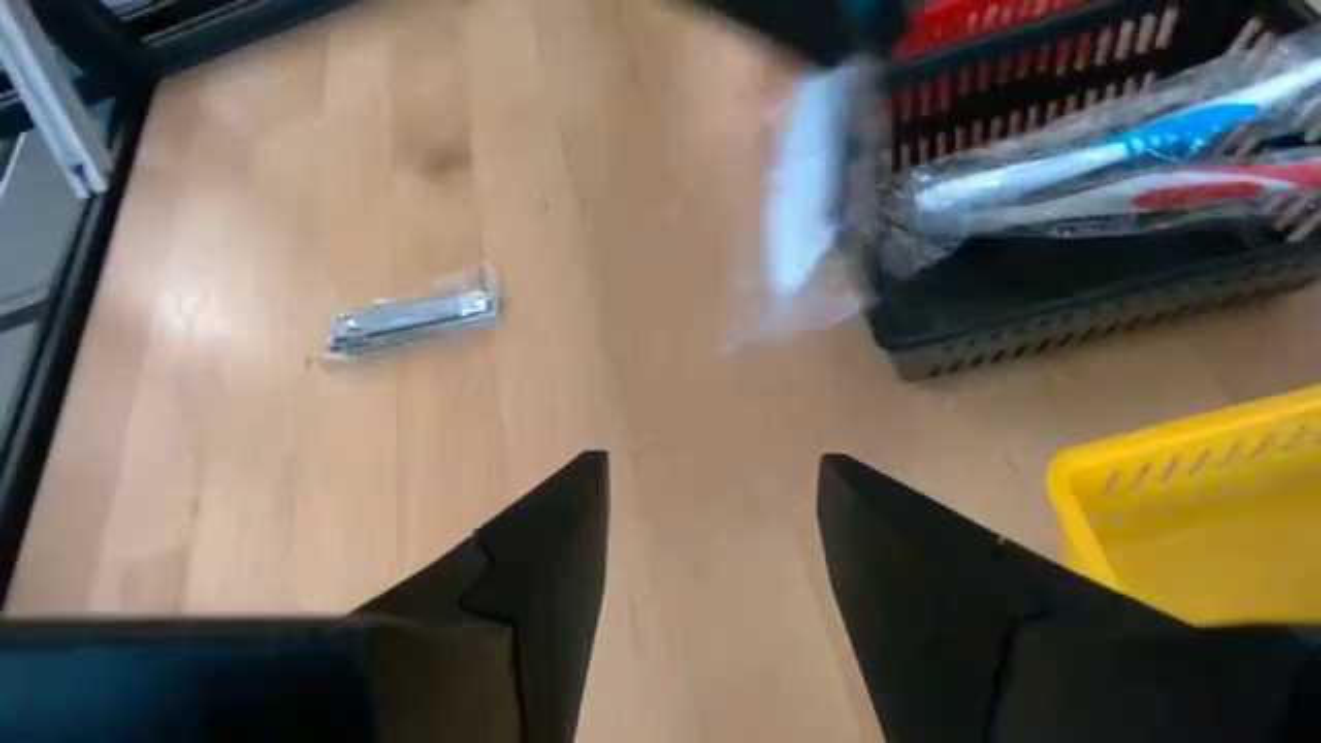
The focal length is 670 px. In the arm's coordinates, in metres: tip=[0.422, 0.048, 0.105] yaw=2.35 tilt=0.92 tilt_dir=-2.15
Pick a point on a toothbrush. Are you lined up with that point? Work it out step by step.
Toothbrush: pixel (1181, 133)
Where the gripper would land if lowered straight down: (792, 612)
Offset right in the picture ≈ 0.132 m
Offset up in the picture ≈ 0.121 m
Picture right, in the arm's axes = (cos(yaw), sin(yaw)) = (cos(2.35), sin(2.35)) = (-0.703, 0.711)
Picture up, in the arm's axes = (-sin(yaw), cos(yaw)) = (-0.711, -0.703)
Move = offset right · picture right + offset up · picture up = 0.132 · (-0.703, 0.711) + 0.121 · (-0.711, -0.703) = (-0.179, 0.009) m
Goal = tip + move = (0.422, 0.048) + (-0.179, 0.009) = (0.243, 0.057) m
Distance to move = √((-0.179)² + 0.009²) = 0.179 m
Lined up (within 0.02 m)? 0.179 ≥ 0.02, so no
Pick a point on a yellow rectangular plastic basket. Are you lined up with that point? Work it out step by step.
Yellow rectangular plastic basket: pixel (1185, 496)
Where the gripper would land if lowered straight down: (792, 612)
Offset right in the picture ≈ 0.109 m
Offset up in the picture ≈ 0.020 m
Picture right, in the arm's axes = (cos(yaw), sin(yaw)) = (cos(2.35), sin(2.35)) = (-0.703, 0.711)
Picture up, in the arm's axes = (-sin(yaw), cos(yaw)) = (-0.711, -0.703)
Move = offset right · picture right + offset up · picture up = 0.109 · (-0.703, 0.711) + 0.020 · (-0.711, -0.703) = (-0.091, 0.063) m
Goal = tip + move = (0.422, 0.048) + (-0.091, 0.063) = (0.331, 0.111) m
Distance to move = √((-0.091)² + 0.063²) = 0.111 m
Lined up (within 0.02 m)? 0.111 ≥ 0.02, so no
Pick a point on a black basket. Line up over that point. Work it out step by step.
Black basket: pixel (1080, 306)
Where the gripper would land if lowered straight down: (792, 612)
Offset right in the picture ≈ 0.089 m
Offset up in the picture ≈ 0.066 m
Picture right, in the arm's axes = (cos(yaw), sin(yaw)) = (cos(2.35), sin(2.35)) = (-0.703, 0.711)
Picture up, in the arm's axes = (-sin(yaw), cos(yaw)) = (-0.711, -0.703)
Move = offset right · picture right + offset up · picture up = 0.089 · (-0.703, 0.711) + 0.066 · (-0.711, -0.703) = (-0.109, 0.017) m
Goal = tip + move = (0.422, 0.048) + (-0.109, 0.017) = (0.313, 0.065) m
Distance to move = √((-0.109)² + 0.017²) = 0.110 m
Lined up to begin with (within 0.02 m)? 0.110 ≥ 0.02, so no
